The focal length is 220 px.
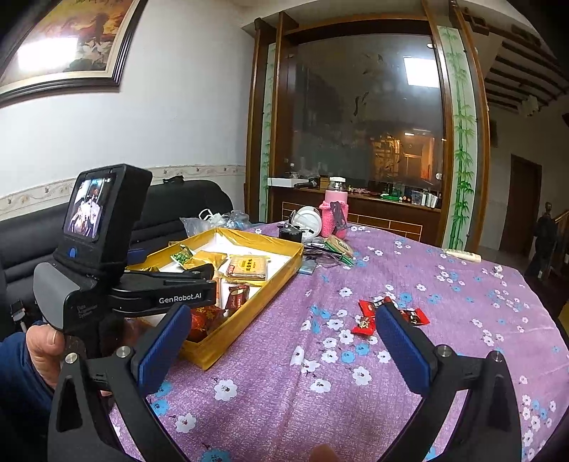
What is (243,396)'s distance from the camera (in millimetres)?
164

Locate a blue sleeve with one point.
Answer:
(16, 373)

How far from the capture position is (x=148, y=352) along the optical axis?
0.064 meters

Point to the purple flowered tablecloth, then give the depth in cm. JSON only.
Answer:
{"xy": [355, 372], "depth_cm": 19.8}

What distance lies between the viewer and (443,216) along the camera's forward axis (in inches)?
39.58

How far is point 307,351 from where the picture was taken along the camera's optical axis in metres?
0.226

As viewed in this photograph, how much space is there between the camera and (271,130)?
1527 millimetres

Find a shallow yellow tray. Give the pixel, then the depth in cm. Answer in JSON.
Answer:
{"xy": [248, 309], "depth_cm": 25.7}

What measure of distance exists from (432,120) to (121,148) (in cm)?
199.9

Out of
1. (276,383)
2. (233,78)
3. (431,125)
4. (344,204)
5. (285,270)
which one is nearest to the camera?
(276,383)

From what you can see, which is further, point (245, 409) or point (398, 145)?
point (398, 145)

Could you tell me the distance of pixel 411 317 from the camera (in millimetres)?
270

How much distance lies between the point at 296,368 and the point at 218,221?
1192 millimetres

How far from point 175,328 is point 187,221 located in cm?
110.3

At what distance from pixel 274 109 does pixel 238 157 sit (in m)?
0.617

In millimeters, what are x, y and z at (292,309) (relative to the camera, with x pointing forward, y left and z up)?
(316, -14, -105)

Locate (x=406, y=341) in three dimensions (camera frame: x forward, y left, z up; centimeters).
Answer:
(7.3, -5.1, -4.3)

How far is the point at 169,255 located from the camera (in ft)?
1.305

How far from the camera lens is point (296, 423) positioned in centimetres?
14.0

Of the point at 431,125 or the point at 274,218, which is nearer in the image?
the point at 431,125
